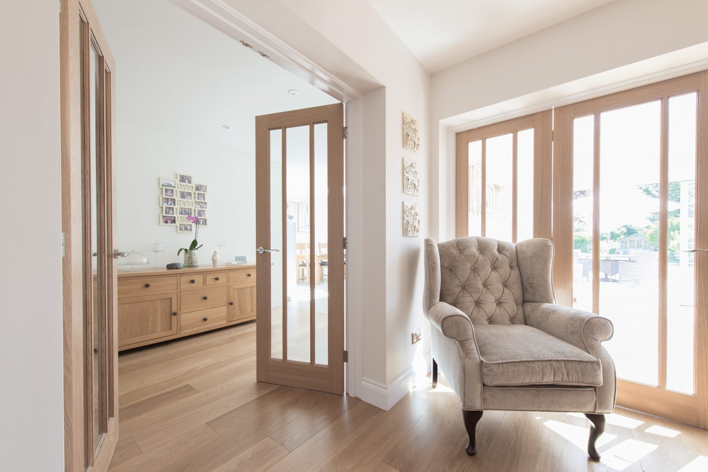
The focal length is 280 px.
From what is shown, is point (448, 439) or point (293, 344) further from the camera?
point (293, 344)

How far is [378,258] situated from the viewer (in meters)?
1.89

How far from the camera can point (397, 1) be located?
1.73 m

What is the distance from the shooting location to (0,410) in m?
0.59

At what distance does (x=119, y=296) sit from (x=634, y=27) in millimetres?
4369

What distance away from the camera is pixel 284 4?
4.04ft

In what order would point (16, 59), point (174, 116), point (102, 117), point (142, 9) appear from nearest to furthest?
point (16, 59), point (102, 117), point (142, 9), point (174, 116)

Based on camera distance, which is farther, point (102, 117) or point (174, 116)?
point (174, 116)

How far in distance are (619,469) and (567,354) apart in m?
0.55

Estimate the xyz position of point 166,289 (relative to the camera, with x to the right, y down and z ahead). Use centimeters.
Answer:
(-198, 56, 299)

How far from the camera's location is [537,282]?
1.91 meters

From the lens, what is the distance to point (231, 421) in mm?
1666

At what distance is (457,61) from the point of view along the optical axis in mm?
2291

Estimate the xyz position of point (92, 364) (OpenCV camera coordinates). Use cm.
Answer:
(-109, 54, 118)

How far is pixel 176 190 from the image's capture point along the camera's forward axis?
3617 millimetres

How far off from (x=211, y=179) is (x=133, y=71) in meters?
1.80

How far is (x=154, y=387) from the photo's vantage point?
6.82 ft

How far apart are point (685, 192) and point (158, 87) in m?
3.94

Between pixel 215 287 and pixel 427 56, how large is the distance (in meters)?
3.25

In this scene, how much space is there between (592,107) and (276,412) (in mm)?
2909

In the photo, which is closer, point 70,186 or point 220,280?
point 70,186

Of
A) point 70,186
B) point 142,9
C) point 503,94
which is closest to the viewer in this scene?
point 70,186

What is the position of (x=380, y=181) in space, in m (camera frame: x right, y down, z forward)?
(0.18, -0.36, 1.88)
